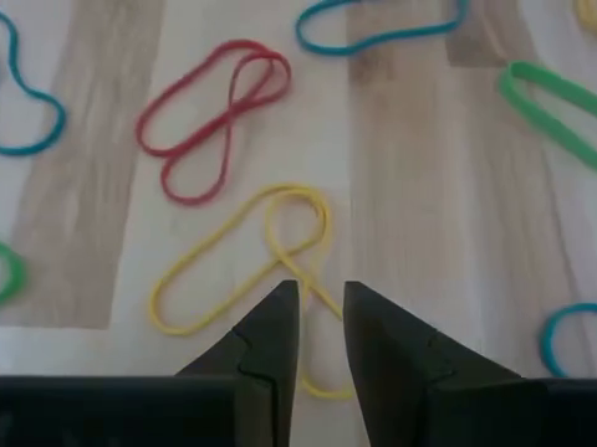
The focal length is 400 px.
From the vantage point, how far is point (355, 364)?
0.096 m

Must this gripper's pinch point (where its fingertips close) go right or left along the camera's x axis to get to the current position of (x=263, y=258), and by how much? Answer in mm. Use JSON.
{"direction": "left", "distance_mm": 20}

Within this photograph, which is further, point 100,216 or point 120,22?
point 120,22

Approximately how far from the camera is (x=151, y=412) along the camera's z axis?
36mm

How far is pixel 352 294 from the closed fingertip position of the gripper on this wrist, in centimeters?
1.4

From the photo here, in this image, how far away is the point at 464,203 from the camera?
0.156 m

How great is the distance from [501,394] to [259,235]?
0.116 m

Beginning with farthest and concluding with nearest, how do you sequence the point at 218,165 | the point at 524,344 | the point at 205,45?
the point at 205,45
the point at 218,165
the point at 524,344

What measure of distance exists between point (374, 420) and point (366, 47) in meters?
0.157

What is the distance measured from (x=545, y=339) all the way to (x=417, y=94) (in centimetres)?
10.5

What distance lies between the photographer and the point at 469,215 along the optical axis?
15.4cm

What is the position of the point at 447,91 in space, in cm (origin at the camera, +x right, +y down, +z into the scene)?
(6.3, -5.6, 17.4)

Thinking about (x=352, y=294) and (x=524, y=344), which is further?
(x=524, y=344)

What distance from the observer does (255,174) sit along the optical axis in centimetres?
16.2

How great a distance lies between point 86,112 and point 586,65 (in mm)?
217

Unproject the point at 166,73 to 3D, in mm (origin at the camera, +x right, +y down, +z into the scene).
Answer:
(-60, -67, 180)

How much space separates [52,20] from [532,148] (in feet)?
0.742

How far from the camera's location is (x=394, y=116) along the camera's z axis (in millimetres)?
170

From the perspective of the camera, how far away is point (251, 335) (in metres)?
0.072

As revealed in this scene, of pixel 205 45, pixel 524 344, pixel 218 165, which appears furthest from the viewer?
pixel 205 45

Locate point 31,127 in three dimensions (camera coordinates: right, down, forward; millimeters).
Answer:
(-116, -42, 171)

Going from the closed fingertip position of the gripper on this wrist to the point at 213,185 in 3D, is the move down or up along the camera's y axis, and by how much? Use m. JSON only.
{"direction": "up", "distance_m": 0.034}

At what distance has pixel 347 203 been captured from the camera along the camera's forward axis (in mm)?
157

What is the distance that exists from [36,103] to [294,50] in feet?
0.386

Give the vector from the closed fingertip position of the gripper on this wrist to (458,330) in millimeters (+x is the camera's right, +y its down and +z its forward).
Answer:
(48, 17, 30)

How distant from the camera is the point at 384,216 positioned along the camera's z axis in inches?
6.08
